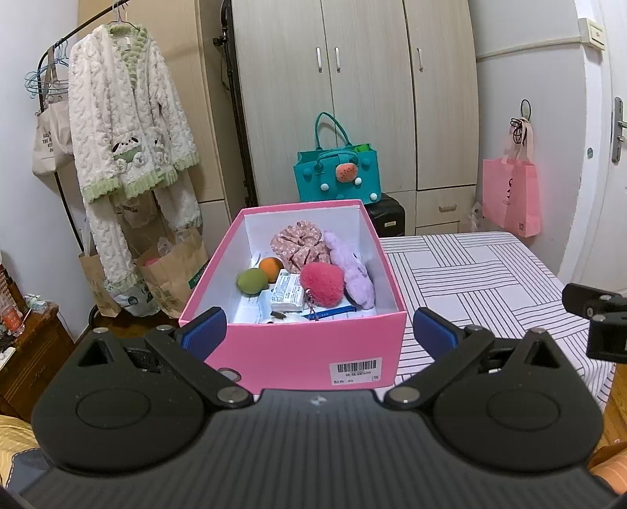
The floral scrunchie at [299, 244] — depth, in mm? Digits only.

426

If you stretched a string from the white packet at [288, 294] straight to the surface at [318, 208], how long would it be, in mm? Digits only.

165

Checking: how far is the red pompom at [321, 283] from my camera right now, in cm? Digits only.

36.6

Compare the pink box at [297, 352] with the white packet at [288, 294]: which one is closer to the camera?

pink box

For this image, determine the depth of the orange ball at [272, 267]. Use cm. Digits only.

44.6

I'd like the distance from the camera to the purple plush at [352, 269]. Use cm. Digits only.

38.5

